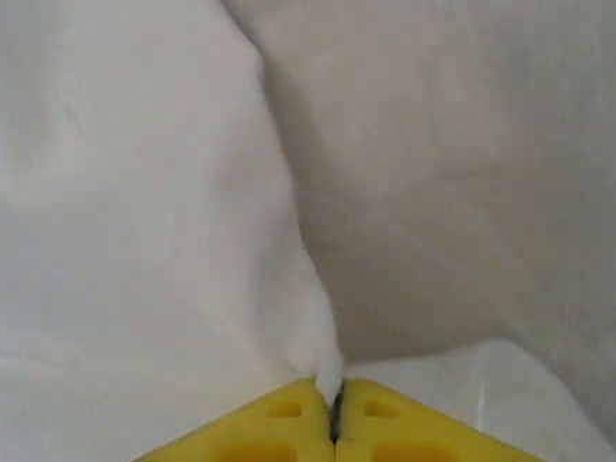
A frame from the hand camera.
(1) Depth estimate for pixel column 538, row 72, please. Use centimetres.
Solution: Its depth is about 10.4 cm.
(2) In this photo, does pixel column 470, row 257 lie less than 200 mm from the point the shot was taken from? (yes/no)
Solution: Yes
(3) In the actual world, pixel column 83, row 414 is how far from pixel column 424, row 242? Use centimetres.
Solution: Around 10.7 cm, point to point.
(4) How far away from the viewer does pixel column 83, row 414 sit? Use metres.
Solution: About 0.158 m from the camera.
